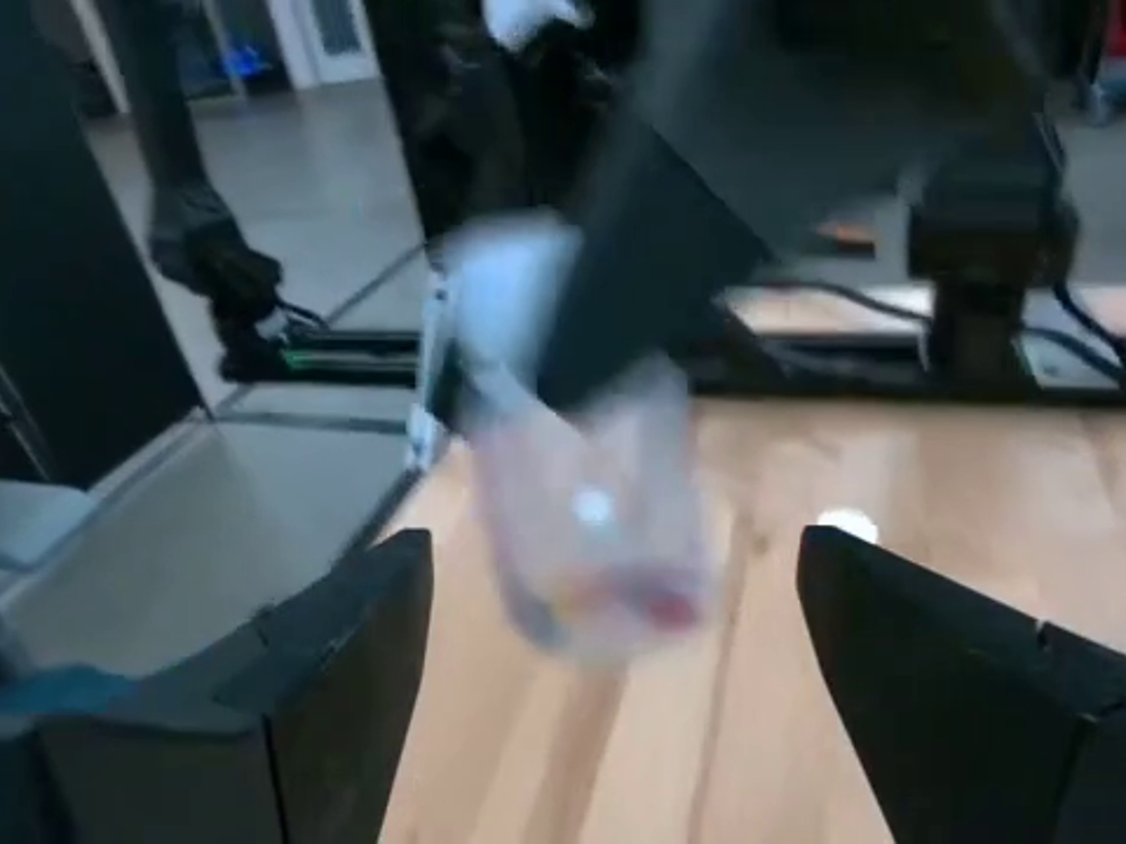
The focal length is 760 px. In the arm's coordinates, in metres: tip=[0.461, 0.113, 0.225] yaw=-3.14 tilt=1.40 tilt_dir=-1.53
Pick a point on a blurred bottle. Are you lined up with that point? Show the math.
Blurred bottle: pixel (580, 521)
Going straight down, the gripper lands at: (614, 554)
Gap right in the picture ≈ -0.004 m
Gap up in the picture ≈ 0.004 m
Picture right, in the arm's axes = (cos(yaw), sin(yaw)) = (cos(-3.14), sin(-3.14)) = (-1.000, -0.002)
Picture up, in the arm's axes = (-sin(yaw), cos(yaw)) = (0.002, -1.000)
Move = gap right * picture right + gap up * picture up = -0.004 * (-1.000, -0.002) + 0.004 * (0.002, -1.000) = (0.004, -0.004) m
New position = tip + move = (0.461, 0.113) + (0.004, -0.004) = (0.465, 0.109) m
Distance to move = sqrt(0.004^2 + (-0.004)^2) = 0.006 m
Lined up (within 0.02 m)? 0.006 < 0.02, so yes
